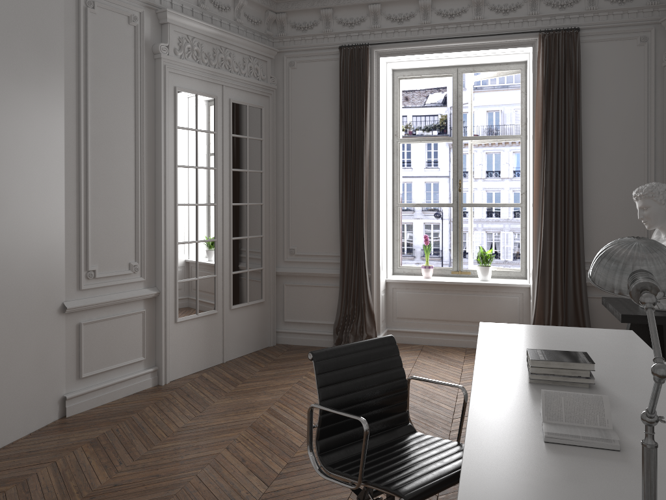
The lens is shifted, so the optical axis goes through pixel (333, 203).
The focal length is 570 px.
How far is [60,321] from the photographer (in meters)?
4.07

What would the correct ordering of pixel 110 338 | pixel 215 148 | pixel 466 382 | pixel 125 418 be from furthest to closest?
pixel 215 148 > pixel 466 382 > pixel 110 338 > pixel 125 418

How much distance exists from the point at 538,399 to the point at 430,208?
23.1ft

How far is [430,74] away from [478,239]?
356cm

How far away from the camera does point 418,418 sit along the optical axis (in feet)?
13.3

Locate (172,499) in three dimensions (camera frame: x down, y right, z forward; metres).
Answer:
(1.53, -0.83, 2.97)

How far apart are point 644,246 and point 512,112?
25.9 ft

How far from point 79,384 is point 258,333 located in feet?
6.62

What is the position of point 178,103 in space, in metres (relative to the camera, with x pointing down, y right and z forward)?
(-0.87, -1.34, 4.97)

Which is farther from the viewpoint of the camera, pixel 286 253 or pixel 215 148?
pixel 286 253

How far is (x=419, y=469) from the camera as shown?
6.96 feet

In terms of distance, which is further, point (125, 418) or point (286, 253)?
point (286, 253)

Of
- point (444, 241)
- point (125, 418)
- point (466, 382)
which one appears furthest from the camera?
point (444, 241)

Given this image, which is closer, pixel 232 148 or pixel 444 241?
pixel 232 148

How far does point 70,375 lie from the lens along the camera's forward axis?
416 cm

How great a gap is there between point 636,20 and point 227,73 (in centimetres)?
379

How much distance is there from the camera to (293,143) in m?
6.16

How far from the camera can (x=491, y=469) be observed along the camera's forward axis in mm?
1693

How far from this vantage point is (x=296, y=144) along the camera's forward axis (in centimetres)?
615

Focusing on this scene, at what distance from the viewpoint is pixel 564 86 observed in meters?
5.35

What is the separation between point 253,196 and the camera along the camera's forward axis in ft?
19.2

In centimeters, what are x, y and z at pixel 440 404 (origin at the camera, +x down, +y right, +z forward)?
(152, 81, 434)

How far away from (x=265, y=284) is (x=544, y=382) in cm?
389
